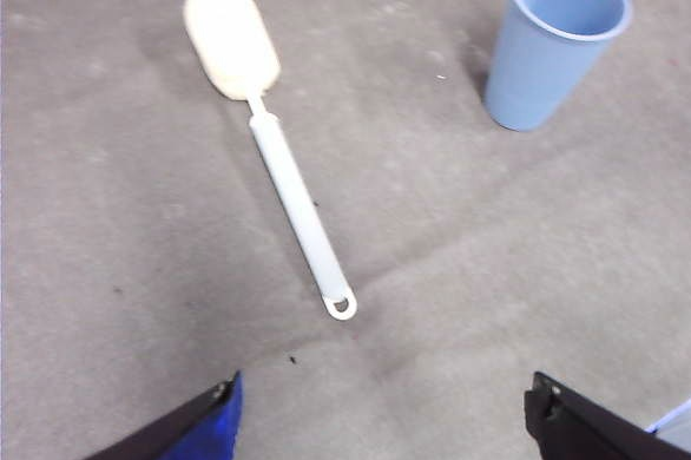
tcp to the cup near (551, 40) along the approach axis, how far
Use cm. Return JSON.
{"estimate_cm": 27.6}
If the gripper moves 10 cm in the direction it points, is it still short of the brush handle near (336, 291), or not? Return JSON.
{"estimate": true}
Follow the gripper's pointing line: does it get within 4.6 cm of the brush handle near (336, 291)? Return JSON.
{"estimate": false}
Which way should you move, and how far in each direction, so you point directly at the cup near (551, 40) in cm? Return JSON. Count left and down as positive.
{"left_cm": -10.9, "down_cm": -9.8}
